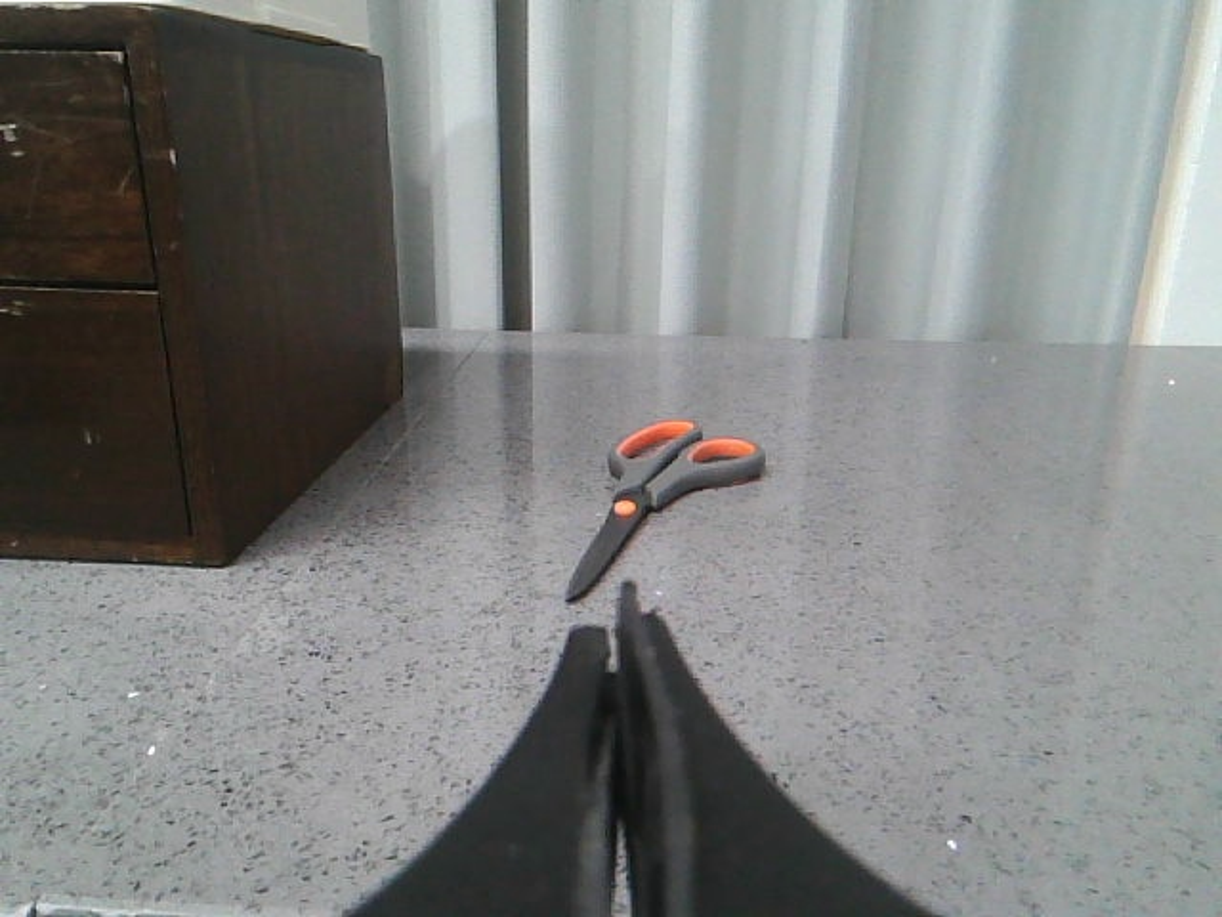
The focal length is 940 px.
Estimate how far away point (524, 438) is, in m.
0.54
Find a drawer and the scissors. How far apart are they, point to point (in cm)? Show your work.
Drawer: at (73, 228), depth ≈ 33.5 cm
Scissors: at (659, 463), depth ≈ 48.3 cm
Offset in the image plane ≈ 23.3 cm
Depth offset = 48.3 - 33.5 = 14.8 cm
Distance = √(offset in the image plane² + depth offset²) = √(23.3² + 14.8²) = 27.6 cm
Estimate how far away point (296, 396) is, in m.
0.44
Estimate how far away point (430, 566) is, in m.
0.39
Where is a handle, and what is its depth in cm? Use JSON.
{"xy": [715, 463], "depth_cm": 48.0}
